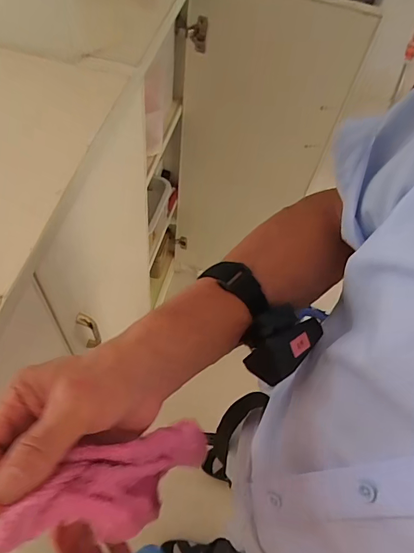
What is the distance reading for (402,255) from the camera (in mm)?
246

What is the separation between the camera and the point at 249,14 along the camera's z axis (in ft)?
2.80

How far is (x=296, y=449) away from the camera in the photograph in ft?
0.92

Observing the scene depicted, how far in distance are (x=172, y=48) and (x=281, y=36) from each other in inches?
8.50

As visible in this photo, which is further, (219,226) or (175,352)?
(219,226)

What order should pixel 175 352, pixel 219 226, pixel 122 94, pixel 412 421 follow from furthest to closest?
1. pixel 219 226
2. pixel 122 94
3. pixel 175 352
4. pixel 412 421

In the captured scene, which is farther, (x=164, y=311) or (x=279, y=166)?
(x=279, y=166)

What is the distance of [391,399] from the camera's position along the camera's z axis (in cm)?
23.4

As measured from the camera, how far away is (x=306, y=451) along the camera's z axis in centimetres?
27.4

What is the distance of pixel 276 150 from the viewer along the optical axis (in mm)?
1198

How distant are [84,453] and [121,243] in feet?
2.24

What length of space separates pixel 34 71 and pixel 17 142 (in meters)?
0.12

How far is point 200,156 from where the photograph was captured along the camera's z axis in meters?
1.20

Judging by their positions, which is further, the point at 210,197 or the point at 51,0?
the point at 210,197

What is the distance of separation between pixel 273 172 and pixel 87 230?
67.3 cm

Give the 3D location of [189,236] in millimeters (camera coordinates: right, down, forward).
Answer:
(-66, -126, 1427)

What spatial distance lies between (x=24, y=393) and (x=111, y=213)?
2.034 feet

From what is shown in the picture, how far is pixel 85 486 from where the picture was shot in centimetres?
21.7

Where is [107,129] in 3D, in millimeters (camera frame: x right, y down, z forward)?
(-162, -228, 673)

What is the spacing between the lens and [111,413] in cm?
22.5

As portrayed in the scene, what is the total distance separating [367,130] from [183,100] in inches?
30.85

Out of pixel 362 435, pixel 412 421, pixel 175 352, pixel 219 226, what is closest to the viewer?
pixel 412 421

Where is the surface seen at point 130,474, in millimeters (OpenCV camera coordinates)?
(-50, 128, 245)
